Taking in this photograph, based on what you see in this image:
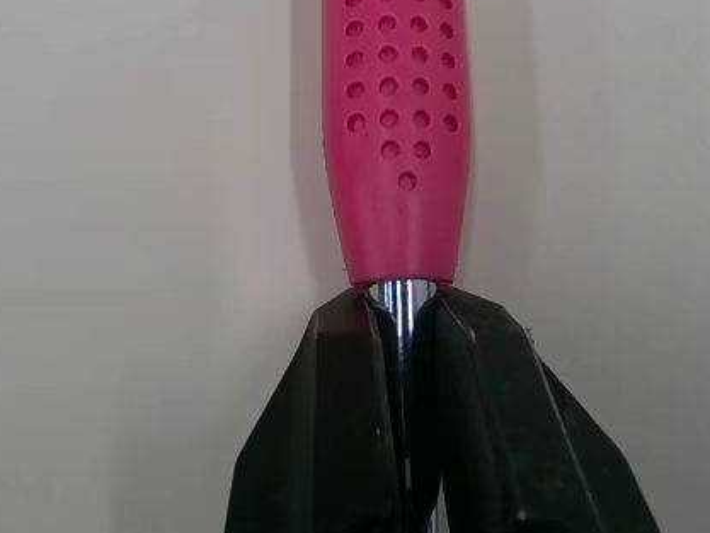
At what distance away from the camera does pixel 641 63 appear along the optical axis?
11.1 centimetres

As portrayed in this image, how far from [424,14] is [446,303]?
1.67 inches

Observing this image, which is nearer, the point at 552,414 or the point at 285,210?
the point at 552,414

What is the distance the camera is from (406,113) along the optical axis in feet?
0.305

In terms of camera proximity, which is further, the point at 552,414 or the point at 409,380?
the point at 409,380

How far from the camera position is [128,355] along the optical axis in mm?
104

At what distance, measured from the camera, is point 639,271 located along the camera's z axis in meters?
0.105

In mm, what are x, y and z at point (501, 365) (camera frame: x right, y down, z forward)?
(16, 10, 72)

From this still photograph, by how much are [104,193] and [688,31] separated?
10.1 cm

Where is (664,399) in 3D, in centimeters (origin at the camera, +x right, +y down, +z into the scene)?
(4.7, 2.0, 10.2)

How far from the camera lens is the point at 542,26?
0.112 metres

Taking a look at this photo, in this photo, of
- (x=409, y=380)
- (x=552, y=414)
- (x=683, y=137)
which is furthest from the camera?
(x=683, y=137)

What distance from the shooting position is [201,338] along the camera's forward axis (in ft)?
0.338

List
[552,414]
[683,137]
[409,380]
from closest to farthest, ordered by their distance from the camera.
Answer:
1. [552,414]
2. [409,380]
3. [683,137]

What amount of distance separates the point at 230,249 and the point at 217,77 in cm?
2.9

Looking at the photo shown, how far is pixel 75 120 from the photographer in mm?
111

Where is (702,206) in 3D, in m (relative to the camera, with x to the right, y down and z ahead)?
(0.056, -0.010, 0.107)

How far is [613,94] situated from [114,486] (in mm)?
100

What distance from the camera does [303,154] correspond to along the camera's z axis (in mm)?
107

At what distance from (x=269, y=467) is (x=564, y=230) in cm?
6.3

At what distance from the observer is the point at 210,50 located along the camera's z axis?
4.36 inches

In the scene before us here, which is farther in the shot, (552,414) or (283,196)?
(283,196)

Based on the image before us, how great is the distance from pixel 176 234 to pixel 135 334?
0.017 metres
